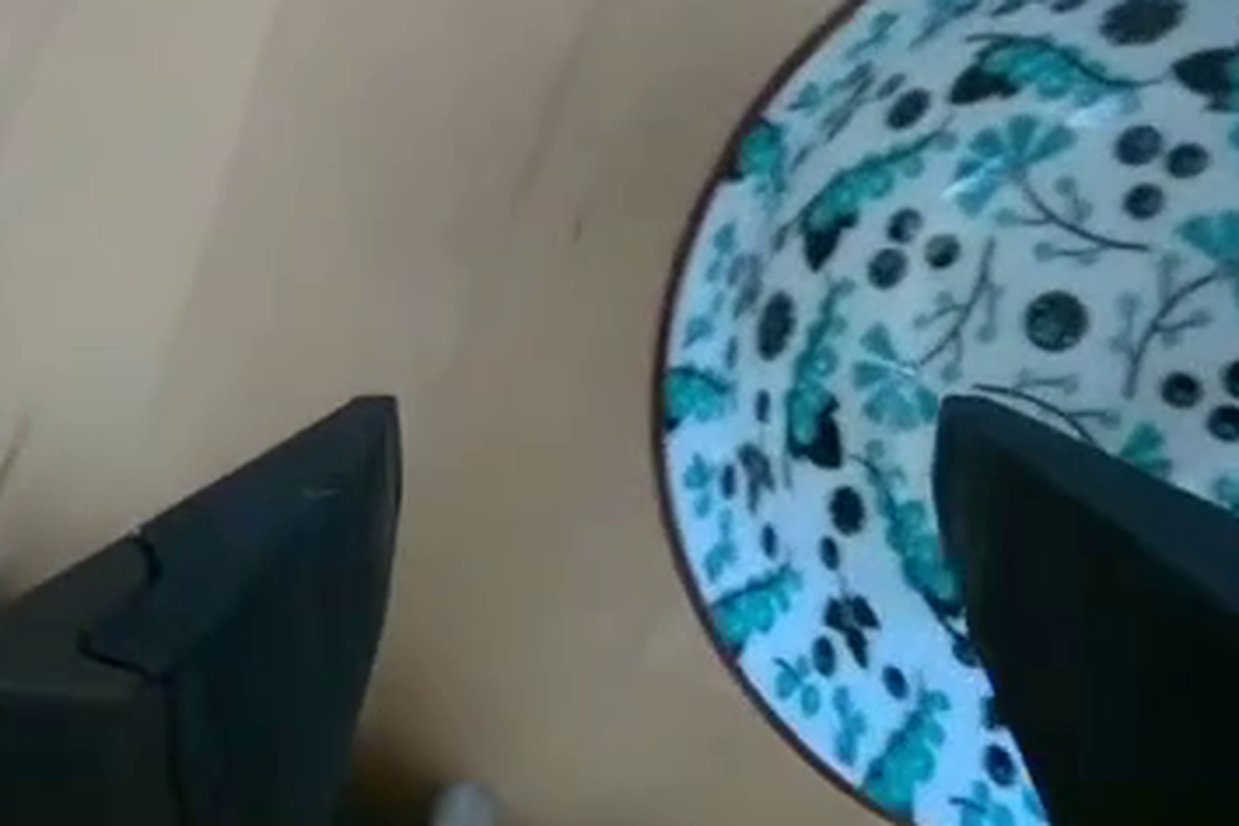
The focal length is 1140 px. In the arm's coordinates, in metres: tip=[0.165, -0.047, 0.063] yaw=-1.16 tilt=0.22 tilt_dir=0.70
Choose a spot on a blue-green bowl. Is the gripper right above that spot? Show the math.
Blue-green bowl: at (1184, 309)
Spot straight below the gripper: (621, 274)
Offset right in the image ≈ 0.092 m
Offset up in the image ≈ -0.002 m
Image right, in the arm's axes = (cos(yaw), sin(yaw)) = (cos(-1.16), sin(-1.16)) = (0.399, -0.917)
Image up, in the arm's axes = (-sin(yaw), cos(yaw)) = (0.917, 0.399)
Move = offset right × image right + offset up × image up = 0.092 × (0.399, -0.917) + (-0.002) × (0.917, 0.399) = (0.035, -0.085) m
New position = tip + move = (0.165, -0.047) + (0.035, -0.085) = (0.200, -0.132) m
Length of the move = √(0.035² + (-0.085)²) = 0.092 m
Lined up (within 0.02 m)? 0.092 ≥ 0.02, so no
